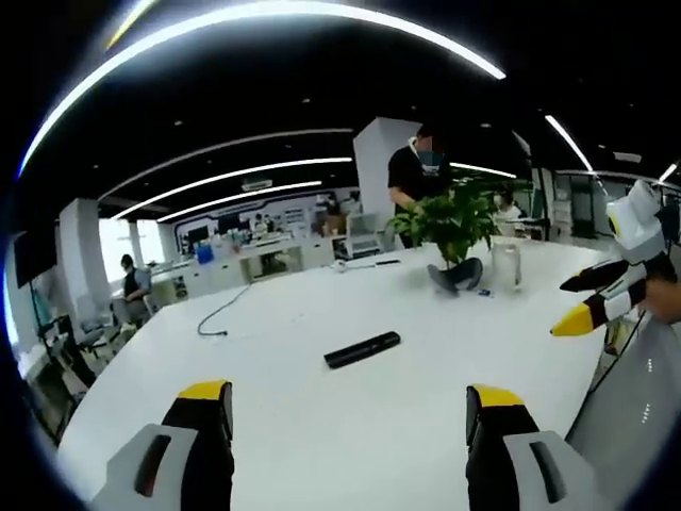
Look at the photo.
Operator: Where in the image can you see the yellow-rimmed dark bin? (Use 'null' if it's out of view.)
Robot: null
